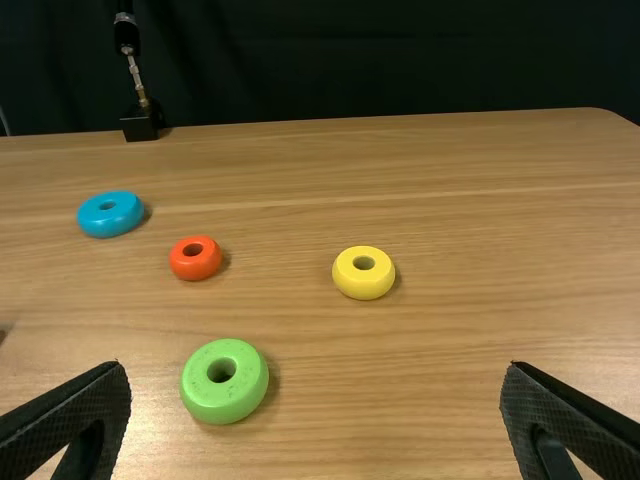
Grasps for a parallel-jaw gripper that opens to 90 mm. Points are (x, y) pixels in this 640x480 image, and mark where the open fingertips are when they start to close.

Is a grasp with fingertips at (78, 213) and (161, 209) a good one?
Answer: Yes

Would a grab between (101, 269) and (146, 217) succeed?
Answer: No

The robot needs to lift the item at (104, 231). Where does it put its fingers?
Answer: [[70, 234], [154, 206]]

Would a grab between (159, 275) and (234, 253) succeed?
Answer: Yes

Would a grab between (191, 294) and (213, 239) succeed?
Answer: Yes

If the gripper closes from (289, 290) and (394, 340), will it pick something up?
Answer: No

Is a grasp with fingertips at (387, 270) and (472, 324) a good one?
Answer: No

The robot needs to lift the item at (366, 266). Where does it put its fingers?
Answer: [[319, 276], [406, 282]]

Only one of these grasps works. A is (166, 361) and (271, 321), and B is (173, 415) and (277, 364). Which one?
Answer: B

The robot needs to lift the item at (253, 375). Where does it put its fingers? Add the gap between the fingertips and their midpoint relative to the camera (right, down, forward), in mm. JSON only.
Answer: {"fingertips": [[167, 413], [283, 364]], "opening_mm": 75, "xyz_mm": [-53, 91, 241]}

